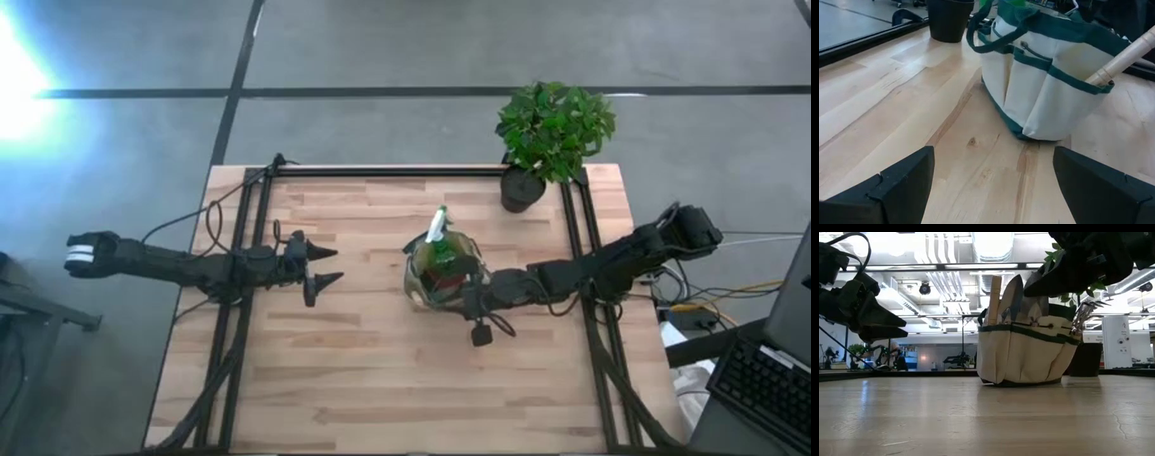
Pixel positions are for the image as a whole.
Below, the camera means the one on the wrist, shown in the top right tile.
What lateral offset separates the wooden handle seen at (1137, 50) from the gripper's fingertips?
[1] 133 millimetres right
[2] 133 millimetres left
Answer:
1
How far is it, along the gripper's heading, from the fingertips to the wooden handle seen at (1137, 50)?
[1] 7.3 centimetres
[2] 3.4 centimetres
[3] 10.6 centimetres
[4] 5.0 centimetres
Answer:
3
